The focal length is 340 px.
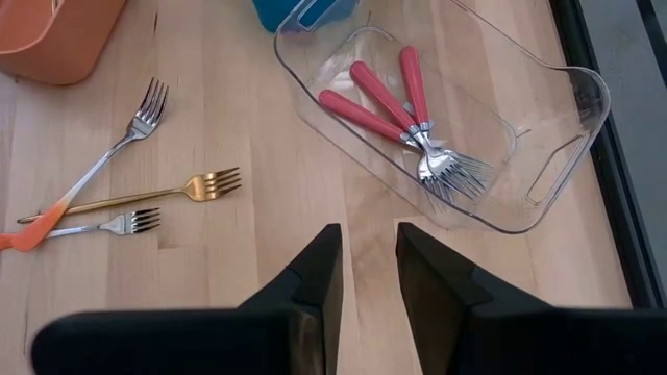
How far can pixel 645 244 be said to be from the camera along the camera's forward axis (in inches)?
13.77

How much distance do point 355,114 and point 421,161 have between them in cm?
8.6

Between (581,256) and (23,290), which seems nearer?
(23,290)

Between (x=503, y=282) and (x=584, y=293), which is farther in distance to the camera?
(x=584, y=293)

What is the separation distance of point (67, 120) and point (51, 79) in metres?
0.041

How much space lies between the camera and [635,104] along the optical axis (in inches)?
15.26

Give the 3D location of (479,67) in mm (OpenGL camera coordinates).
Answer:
(177, 143, -397)

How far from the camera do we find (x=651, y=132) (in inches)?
15.00

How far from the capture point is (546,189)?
281 mm

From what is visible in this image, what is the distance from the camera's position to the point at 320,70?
1.248 ft

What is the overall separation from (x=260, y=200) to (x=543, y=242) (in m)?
0.302

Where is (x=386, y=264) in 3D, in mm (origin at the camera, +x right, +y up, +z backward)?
(56, -76, -340)

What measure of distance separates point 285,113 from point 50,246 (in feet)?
0.857

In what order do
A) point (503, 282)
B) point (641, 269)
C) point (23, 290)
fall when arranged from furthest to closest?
point (641, 269), point (23, 290), point (503, 282)

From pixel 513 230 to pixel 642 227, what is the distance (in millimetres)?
138

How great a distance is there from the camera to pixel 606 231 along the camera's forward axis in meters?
0.364

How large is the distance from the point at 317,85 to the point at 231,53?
4.02 inches

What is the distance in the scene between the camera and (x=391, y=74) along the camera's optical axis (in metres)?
0.386

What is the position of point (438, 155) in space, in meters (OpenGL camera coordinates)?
(0.113, 0.035, -0.355)

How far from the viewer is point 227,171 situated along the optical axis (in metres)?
0.346

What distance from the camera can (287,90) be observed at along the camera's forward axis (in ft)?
1.221

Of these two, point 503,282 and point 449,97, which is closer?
point 503,282

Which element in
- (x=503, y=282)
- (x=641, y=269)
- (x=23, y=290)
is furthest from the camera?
(x=641, y=269)
